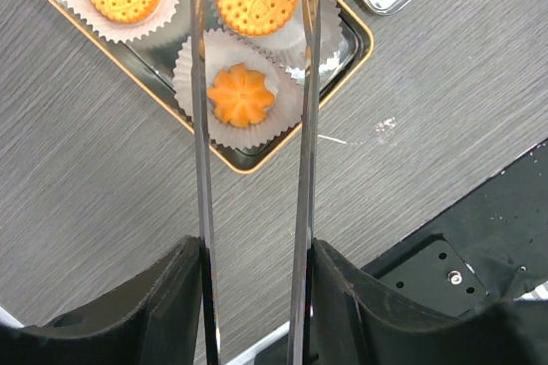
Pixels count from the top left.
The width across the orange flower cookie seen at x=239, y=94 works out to 4 cm.
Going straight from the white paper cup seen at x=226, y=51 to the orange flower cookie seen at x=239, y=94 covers 3 cm.
